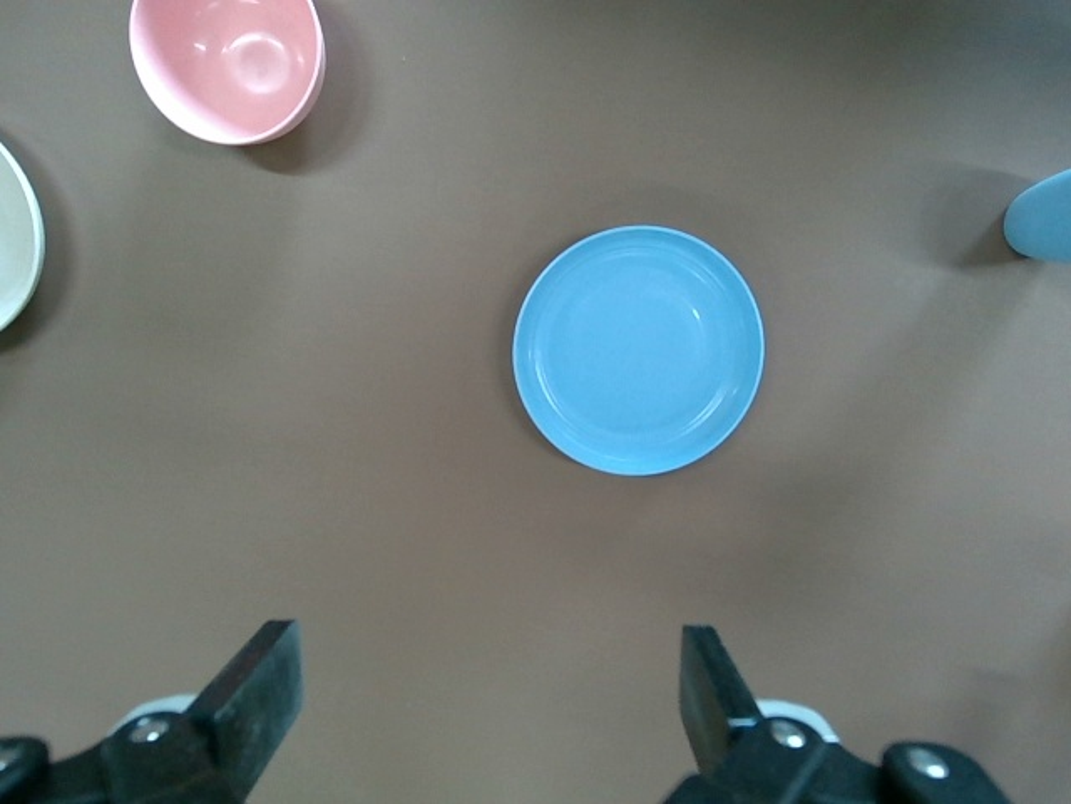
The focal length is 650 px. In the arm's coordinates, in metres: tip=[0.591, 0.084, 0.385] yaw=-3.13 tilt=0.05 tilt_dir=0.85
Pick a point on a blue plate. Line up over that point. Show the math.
Blue plate: at (636, 352)
Spot straight below the gripper: (536, 408)
Error right in the image ≈ 0.082 m
Error up in the image ≈ 0.045 m
Image right, in the arm's axes = (cos(yaw), sin(yaw)) = (cos(-3.13), sin(-3.13)) = (-1.000, -0.012)
Image up, in the arm's axes = (-sin(yaw), cos(yaw)) = (0.012, -1.000)
Move = error right × image right + error up × image up = 0.082 × (-1.000, -0.012) + 0.045 × (0.012, -1.000) = (-0.081, -0.046) m
New position = tip + move = (0.591, 0.084) + (-0.081, -0.046) = (0.510, 0.038) m
Distance to move = √((-0.081)² + (-0.046)²) = 0.093 m
Lined up to begin with (within 0.02 m)? 0.093 ≥ 0.02, so no
